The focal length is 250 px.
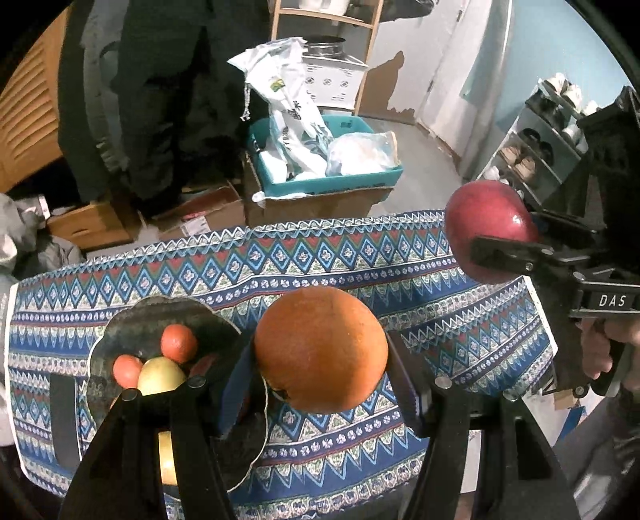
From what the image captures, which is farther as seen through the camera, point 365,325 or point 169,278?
point 169,278

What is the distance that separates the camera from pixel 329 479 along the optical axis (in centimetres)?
19.5

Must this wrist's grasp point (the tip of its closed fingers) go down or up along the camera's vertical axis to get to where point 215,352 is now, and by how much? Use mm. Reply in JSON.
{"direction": "down", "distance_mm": 61}

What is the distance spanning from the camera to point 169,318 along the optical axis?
262 mm

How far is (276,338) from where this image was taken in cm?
8.9

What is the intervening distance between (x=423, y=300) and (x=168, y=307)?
37.4 cm

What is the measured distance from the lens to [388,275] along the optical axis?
1.247ft

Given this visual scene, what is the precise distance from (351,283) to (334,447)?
0.743 ft

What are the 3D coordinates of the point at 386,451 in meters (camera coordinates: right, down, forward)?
(0.083, 0.222, 0.232)

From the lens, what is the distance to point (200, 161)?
543 millimetres

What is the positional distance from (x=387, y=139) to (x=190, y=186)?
627mm

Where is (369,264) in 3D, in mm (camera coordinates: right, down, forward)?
(79, -8, 379)

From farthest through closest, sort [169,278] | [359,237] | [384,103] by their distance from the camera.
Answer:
[384,103] → [359,237] → [169,278]

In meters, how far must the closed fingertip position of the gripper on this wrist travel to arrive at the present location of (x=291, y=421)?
0.162

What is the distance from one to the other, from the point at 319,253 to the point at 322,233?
1.37 inches

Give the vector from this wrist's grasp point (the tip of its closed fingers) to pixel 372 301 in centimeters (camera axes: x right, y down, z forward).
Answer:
(8.0, 1.2, 22.2)

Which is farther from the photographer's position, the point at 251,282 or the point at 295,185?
the point at 295,185

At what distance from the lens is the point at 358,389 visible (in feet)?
0.282

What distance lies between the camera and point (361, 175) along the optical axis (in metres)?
0.511

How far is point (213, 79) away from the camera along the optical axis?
0.356 m

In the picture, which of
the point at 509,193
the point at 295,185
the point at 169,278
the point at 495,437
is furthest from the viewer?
the point at 295,185

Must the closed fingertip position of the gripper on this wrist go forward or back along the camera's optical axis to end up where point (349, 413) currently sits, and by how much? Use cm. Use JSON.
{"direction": "forward", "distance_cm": 12.1}

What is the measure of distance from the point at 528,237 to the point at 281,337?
5.83 inches

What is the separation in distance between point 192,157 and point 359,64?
1.709ft

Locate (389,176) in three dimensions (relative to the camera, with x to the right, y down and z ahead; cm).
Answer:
(17.4, -23.1, 55.8)

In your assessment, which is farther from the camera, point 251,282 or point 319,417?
point 251,282

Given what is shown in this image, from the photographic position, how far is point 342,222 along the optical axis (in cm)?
38.5
